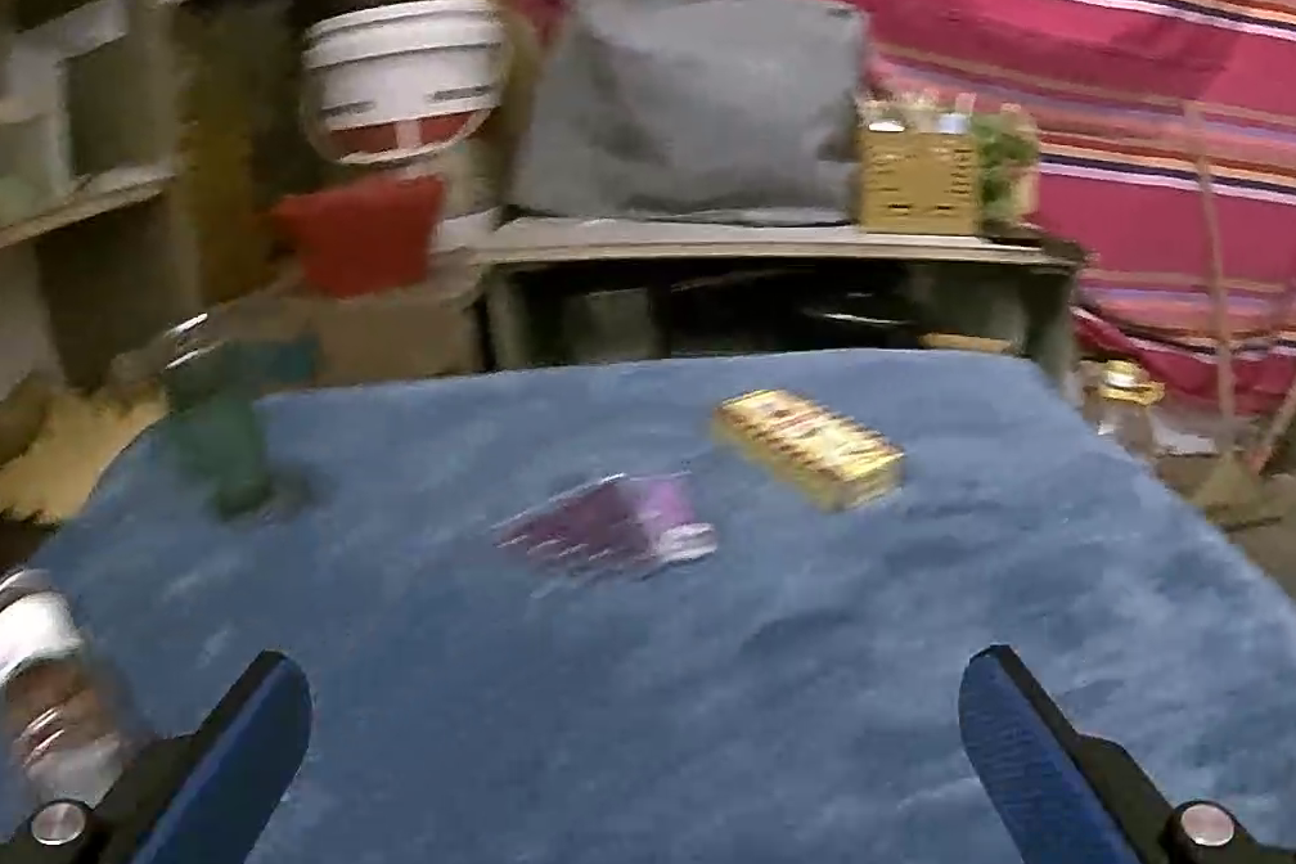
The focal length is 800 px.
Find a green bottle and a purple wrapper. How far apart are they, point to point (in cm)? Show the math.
Green bottle: pixel (226, 430), depth ≈ 41.3 cm
Purple wrapper: pixel (612, 526), depth ≈ 42.4 cm
Offset across the image ≈ 22.7 cm
Depth offset = 42.4 − 41.3 = 1.1 cm
Distance = √(offset across the image² + depth offset²) = √(22.7² + 1.1²) = 22.7 cm
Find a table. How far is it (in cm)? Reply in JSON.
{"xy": [631, 841], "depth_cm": 24.4}
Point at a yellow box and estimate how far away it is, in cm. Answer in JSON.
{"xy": [808, 451], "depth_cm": 45.9}
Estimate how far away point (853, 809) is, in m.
0.25
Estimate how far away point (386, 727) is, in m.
0.30
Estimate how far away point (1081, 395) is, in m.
1.22
